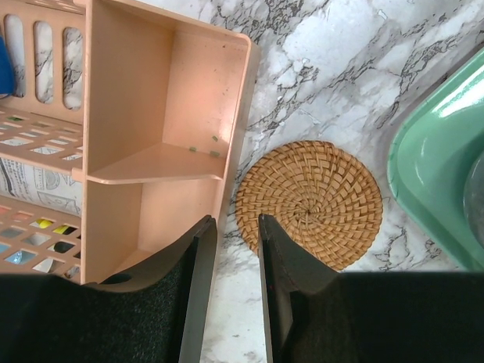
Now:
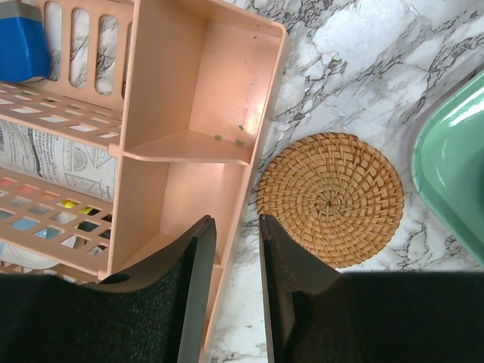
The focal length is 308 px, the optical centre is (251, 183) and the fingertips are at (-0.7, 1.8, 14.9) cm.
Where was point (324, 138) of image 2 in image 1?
[300, 147]
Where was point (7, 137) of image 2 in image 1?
out of view
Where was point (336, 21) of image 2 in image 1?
[305, 27]
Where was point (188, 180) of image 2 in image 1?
[163, 196]
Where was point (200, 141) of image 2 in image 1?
[172, 158]
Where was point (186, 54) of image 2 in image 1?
[152, 65]
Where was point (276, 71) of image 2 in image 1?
[243, 83]
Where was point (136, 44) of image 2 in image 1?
[91, 64]
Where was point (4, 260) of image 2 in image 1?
out of view
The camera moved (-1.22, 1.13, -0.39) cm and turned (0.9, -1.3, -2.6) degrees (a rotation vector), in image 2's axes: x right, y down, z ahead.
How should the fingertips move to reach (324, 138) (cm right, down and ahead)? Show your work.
Same point in image 1: (300, 147)
Lens distortion: small
Corrected for the turn = (300, 147) rotated by (-0.9, 1.3, 2.6) degrees = (309, 154)
Parallax in y = 154 − 138 = 16 px
Pixels from centre = 154 − 183 = -29 px
Depth = (focal length × move down − pixels from centre × move ahead) ÷ parallax = (308 × 1.13 − (-29) × (-0.39)) ÷ 16 = (348.04 − 11.31) ÷ 16 = 336.73 ÷ 16 = 21.0 cm
Right of the camera = (x − centre x) × depth ÷ focal length = (324 − 251) × 21.0 ÷ 308 = 5.0 cm
Down from the camera = (y − centre y) × depth ÷ focal length = (138 − 183) × 21.0 ÷ 308 = -3.1 cm
Offset = (right, down, depth) − fingertips = (5.0, -3.1, 21.0) − (-0.7, 1.8, 14.9) = (5.7, -4.9, 6.1) cm
Between the fingers? no
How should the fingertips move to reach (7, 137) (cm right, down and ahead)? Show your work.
Same point in image 1: out of view, so can't triangulate
Depth by eye ≈ 25.8 cm
Right of the camera ≈ -20.8 cm
Down from the camera ≈ -3.9 cm
Offset = (right, down, depth) − fingertips = (-20.8, -3.9, 25.8) − (-0.7, 1.8, 14.9) = (-20.1, -5.7, 10.9) cm
Between the fingers? no
